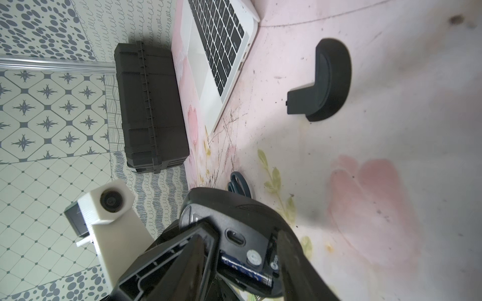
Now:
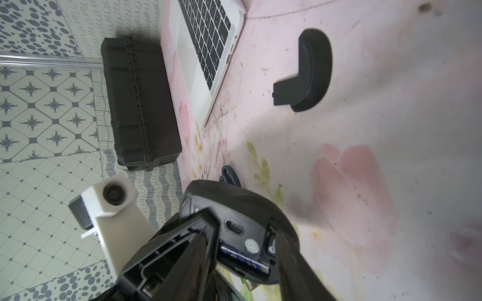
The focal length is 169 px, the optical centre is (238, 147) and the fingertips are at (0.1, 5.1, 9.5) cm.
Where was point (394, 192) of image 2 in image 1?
[418, 210]
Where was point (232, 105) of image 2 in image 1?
[242, 112]
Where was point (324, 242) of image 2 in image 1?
[339, 258]
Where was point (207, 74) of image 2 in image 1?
[218, 80]
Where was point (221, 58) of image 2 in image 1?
[233, 64]
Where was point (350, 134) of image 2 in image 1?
[370, 147]
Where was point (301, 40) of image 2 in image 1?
[318, 50]
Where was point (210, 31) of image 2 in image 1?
[222, 38]
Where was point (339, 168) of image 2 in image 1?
[357, 181]
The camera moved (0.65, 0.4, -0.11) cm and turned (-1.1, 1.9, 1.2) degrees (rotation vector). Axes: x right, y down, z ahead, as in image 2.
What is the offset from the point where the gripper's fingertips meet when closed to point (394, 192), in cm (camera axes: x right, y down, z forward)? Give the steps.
Same point in image 1: (418, 210)
Lens distortion: small
With the camera's turn undone = (418, 210) rotated by (1.1, -1.9, -1.2) degrees = (407, 201)
Shift in x = 407 - 394 = 13 px
Pixels from centre = 407 - 238 = 169 px
Depth = (focal length * move right - pixels from centre * move ahead) / shift = (169 * 0.65 - 169 * (-0.11)) / 13 = (109.85 - (-18.59)) / 13 = 128.44 / 13 = 9.9 cm
Right of the camera = (x - centre x) * depth / focal length = (394 - 238) * 9.9 / 169 = 9.1 cm
Down from the camera = (y - centre y) * depth / focal length = (192 - 147) * 9.9 / 169 = 2.6 cm
Offset = (right, down, depth) - fingertips = (9.1, 2.6, 9.9) - (0.1, 5.1, 9.5) = (9.0, -2.5, 0.4) cm
Would the fingertips close on that exact spot? no
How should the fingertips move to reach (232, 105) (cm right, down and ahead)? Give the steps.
Same point in image 1: (242, 112)
Lens distortion: small
With the camera's turn undone = (242, 112) rotated by (1.1, -1.9, -1.2) degrees = (236, 109)
Shift in x = 236 - 232 = 4 px, too small to triangulate
Estimated depth: about 23.9 cm
Right of the camera: about -0.9 cm
Down from the camera: about -5.5 cm
Offset = (right, down, depth) - fingertips = (-0.9, -5.5, 23.9) - (0.1, 5.1, 9.5) = (-1.0, -10.6, 14.4) cm
Would the fingertips close on that exact spot? no
